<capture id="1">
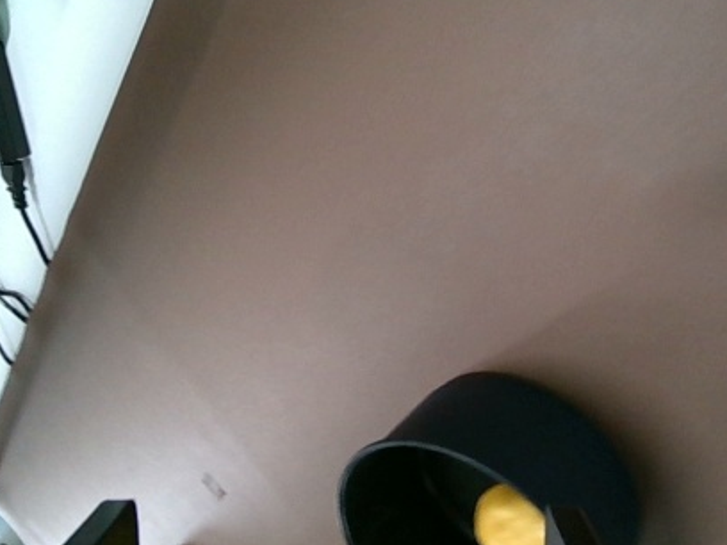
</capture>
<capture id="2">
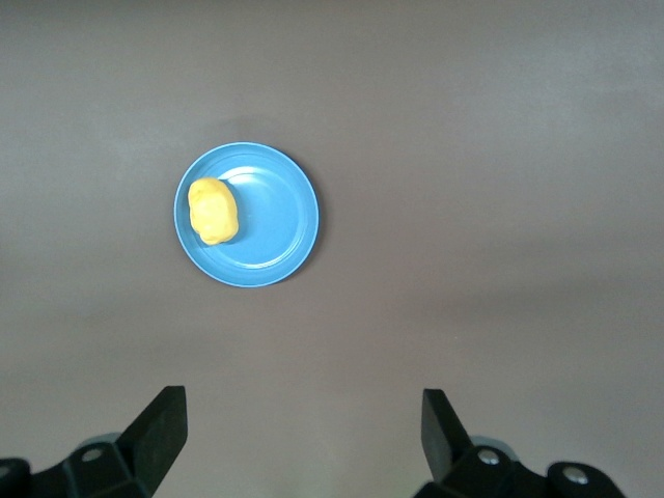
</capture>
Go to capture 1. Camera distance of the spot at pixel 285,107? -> ~439mm
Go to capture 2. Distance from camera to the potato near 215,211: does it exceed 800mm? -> no
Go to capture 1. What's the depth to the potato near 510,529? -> ~415mm
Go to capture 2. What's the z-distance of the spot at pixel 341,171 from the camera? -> ~554mm
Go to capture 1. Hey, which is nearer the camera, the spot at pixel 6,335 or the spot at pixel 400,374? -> the spot at pixel 400,374
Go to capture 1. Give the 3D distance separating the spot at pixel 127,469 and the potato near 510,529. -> ~543mm
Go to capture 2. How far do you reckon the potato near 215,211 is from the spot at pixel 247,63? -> ~202mm
